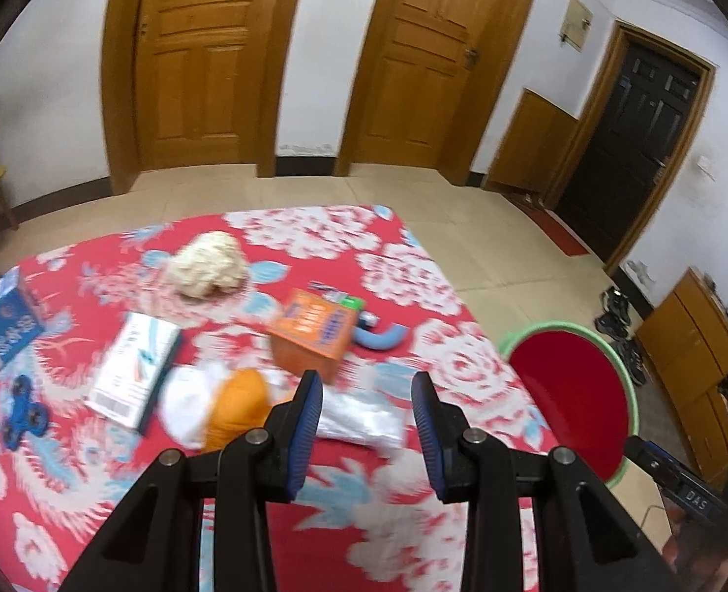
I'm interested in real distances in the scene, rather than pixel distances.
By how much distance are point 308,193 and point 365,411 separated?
1487 mm

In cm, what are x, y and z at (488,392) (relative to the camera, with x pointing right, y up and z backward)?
(10.7, -8.3, -23.6)

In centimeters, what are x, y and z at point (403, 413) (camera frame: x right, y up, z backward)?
(2.6, -7.8, -19.1)

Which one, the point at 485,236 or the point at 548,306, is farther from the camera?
the point at 485,236

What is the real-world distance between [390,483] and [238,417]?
0.359 feet

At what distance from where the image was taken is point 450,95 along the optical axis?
1.702m

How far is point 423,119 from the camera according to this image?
5.931 ft

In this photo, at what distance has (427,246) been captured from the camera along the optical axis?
137.5 cm

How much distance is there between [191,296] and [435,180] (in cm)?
205.1

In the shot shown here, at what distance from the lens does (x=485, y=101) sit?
1574mm

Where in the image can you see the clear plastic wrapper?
[360, 419]

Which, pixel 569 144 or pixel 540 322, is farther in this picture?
pixel 569 144

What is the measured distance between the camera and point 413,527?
152 millimetres

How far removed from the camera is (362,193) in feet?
5.276

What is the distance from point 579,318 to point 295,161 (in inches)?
69.18

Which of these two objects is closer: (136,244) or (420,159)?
(136,244)

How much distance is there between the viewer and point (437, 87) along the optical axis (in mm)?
1632

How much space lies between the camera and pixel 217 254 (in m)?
0.228
